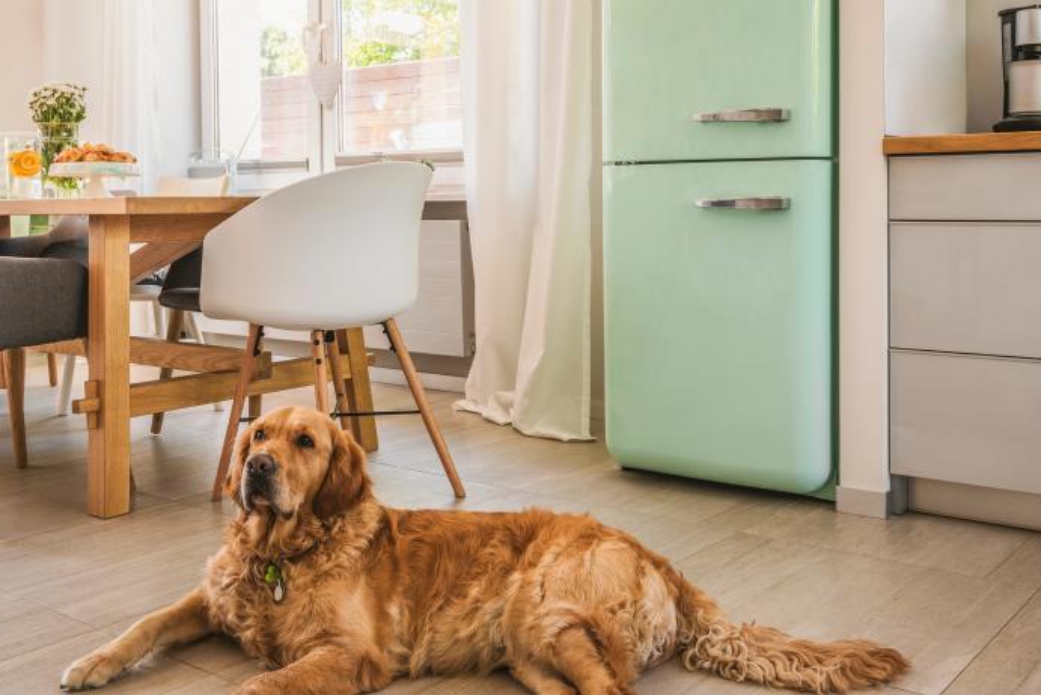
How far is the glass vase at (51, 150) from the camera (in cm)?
332.8
